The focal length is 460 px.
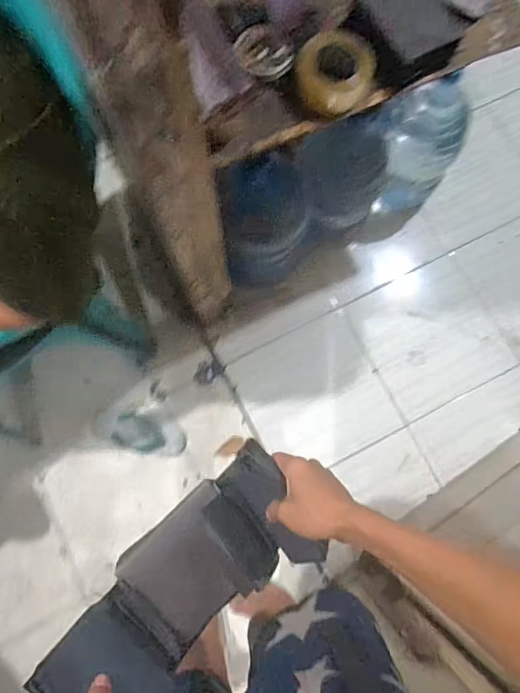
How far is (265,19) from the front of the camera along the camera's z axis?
85.5 centimetres

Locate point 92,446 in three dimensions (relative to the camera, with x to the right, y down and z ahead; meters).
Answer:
(-0.485, 0.289, 1.347)

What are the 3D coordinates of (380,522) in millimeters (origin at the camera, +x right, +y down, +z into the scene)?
(114, 167, 440)

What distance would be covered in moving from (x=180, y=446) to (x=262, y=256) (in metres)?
0.591

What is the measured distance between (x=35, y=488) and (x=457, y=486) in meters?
1.180

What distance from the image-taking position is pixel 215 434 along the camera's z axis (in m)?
1.342

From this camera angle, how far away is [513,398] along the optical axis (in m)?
1.365

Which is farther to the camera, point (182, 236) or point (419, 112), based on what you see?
point (419, 112)

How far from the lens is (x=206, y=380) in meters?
1.377

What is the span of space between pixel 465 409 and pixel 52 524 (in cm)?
121.9

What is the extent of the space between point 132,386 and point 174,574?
84.5cm

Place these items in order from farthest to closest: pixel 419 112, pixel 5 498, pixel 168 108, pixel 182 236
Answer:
pixel 5 498 > pixel 419 112 > pixel 182 236 > pixel 168 108

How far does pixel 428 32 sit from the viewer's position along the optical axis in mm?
832

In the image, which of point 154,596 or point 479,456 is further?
point 479,456

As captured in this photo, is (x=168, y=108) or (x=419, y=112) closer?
(x=168, y=108)

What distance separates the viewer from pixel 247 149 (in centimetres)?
81.0

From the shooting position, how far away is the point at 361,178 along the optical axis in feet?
4.166

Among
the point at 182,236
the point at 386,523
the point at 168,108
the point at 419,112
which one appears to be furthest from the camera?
the point at 419,112

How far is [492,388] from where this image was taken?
137.1cm

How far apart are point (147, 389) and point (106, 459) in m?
0.229

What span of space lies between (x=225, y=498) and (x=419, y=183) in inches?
44.27

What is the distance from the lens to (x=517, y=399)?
1.364 metres

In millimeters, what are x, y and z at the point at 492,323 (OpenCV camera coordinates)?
(712, -72, 1424)
